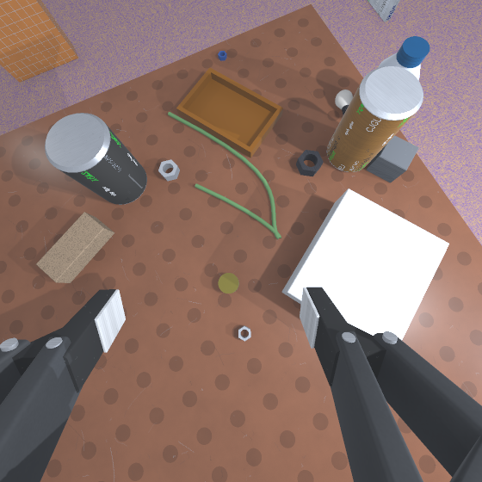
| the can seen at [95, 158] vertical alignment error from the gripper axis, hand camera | Up by 0.052m |
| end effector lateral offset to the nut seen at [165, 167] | Left by 0.091m |
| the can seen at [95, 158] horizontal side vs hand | Left |
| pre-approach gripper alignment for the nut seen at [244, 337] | Right by 0.023m / down by 0.167m |
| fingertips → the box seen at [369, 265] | 0.235m |
